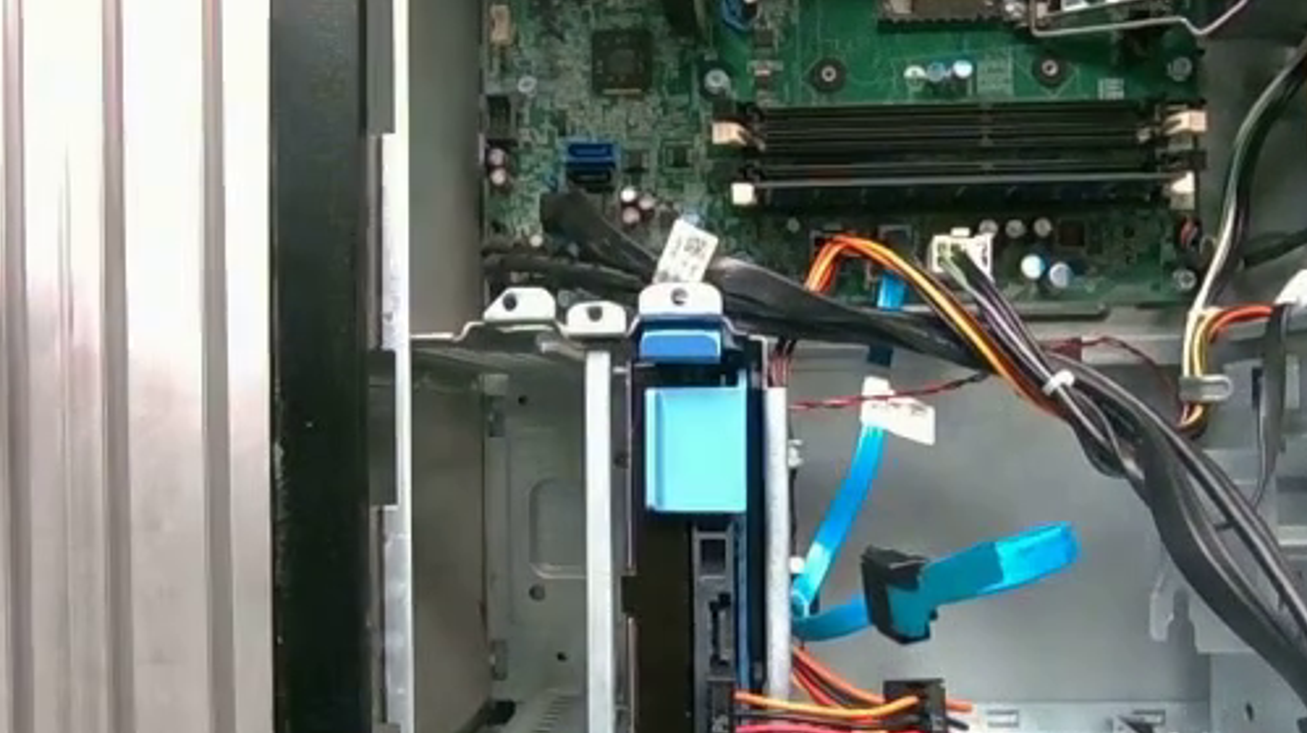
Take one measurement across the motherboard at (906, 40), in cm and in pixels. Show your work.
Real span ≈ 24.3 cm
Edge pixels: (485, 40), (1198, 40)
Span in pixels = 1198 - 485 = 713 px
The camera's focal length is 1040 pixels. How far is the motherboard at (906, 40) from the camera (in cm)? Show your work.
Depth = focal length · real span / span in pixels = 1040 · 24.3 / 713 = 35.4 cm
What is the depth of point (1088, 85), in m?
0.352
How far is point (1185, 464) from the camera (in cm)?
27.9
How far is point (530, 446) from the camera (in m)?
0.378
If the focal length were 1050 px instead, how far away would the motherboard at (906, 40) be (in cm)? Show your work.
Depth = focal length · real span / span in pixels = 1050 · 24.3 / 713 = 35.8 cm
